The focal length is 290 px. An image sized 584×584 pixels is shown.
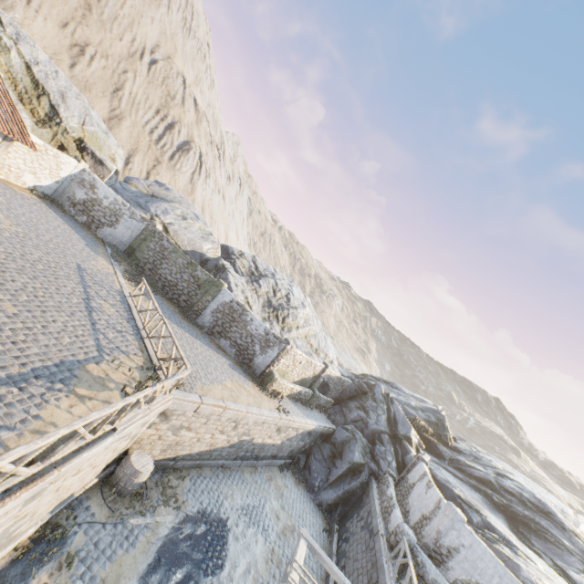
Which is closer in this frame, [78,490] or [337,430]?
[78,490]

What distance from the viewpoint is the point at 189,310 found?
63.6 feet

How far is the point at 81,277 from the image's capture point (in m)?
13.1

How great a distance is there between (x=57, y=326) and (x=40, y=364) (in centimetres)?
209

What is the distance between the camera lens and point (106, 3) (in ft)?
135

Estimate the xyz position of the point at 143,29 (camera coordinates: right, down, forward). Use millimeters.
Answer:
(-24343, -43069, 47938)

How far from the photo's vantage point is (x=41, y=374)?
7336mm

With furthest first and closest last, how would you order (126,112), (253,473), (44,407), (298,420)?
(126,112)
(298,420)
(253,473)
(44,407)

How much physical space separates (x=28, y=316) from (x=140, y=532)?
7.63 meters

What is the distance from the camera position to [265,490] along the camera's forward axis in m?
15.7

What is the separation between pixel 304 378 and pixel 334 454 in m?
5.51

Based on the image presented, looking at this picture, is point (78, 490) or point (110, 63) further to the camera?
point (110, 63)

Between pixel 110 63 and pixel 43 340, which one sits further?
pixel 110 63

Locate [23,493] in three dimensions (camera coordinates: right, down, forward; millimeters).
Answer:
(-4652, 3483, 5055)

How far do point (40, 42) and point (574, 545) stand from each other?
6622 cm

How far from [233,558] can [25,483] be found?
29.9 feet

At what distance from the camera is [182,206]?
26.6 m

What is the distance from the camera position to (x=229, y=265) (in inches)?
1028

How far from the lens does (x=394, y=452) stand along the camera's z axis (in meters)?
21.2

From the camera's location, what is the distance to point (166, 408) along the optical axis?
1039 cm

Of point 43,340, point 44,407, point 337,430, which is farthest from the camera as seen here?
point 337,430

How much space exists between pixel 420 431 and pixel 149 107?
55.3 m

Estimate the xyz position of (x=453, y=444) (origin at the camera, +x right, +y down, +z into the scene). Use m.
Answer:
(15.70, 14.82, 28.31)
